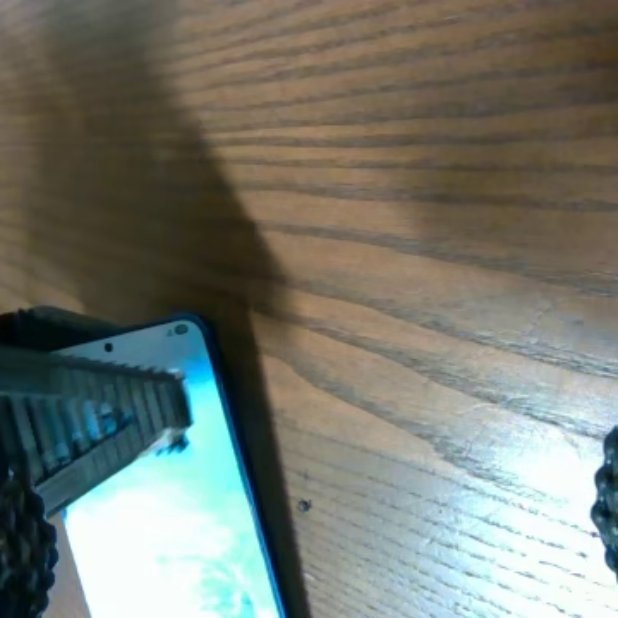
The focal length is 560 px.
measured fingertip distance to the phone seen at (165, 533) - 12.9 centimeters.
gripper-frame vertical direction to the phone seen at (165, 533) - Down.
